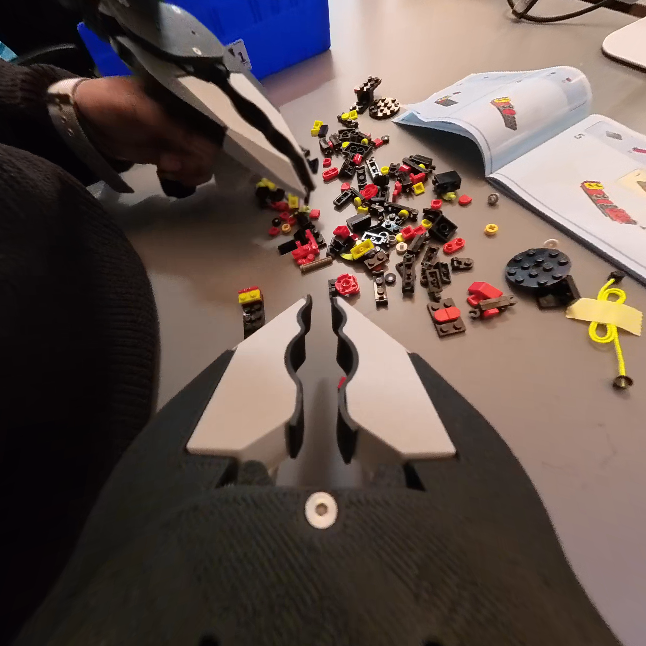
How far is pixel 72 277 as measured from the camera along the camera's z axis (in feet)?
0.61

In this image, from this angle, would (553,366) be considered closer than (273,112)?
Yes

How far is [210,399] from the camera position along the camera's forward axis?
76 mm

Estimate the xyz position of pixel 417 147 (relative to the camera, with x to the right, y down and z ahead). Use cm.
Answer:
(8.7, -16.2, 25.0)

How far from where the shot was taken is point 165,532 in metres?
0.05

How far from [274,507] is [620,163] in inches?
12.01

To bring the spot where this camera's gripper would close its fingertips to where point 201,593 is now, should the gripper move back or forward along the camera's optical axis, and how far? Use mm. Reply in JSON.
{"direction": "back", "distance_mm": 112}

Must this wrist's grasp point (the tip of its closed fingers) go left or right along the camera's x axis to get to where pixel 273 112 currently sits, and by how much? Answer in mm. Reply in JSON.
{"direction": "left", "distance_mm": 38}

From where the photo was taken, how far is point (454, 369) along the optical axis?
0.16m

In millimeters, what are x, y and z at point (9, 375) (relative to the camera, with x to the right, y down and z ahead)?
(-155, 26, 134)

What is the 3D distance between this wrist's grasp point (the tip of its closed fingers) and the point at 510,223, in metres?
0.15

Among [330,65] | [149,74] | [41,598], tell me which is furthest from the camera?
[330,65]

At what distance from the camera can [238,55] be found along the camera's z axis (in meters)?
0.34

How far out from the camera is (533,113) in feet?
0.69

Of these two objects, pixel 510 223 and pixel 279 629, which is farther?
pixel 510 223

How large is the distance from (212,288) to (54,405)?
4.73 inches

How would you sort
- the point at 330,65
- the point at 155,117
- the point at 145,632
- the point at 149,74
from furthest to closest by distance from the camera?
the point at 330,65 > the point at 155,117 > the point at 149,74 > the point at 145,632

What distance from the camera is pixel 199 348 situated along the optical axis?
0.666 feet

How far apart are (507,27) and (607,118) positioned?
7.73 inches

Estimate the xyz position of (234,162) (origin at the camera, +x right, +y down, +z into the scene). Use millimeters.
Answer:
(-67, -121, 205)

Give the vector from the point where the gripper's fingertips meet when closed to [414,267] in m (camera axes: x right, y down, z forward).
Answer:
(0.063, -0.023, 0.033)

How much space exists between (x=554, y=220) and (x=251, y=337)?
0.22 meters

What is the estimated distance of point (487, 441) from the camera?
66mm

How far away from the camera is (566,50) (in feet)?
0.88

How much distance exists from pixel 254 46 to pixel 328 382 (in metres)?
0.42

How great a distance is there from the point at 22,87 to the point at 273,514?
1.141 ft

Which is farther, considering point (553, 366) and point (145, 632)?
point (553, 366)
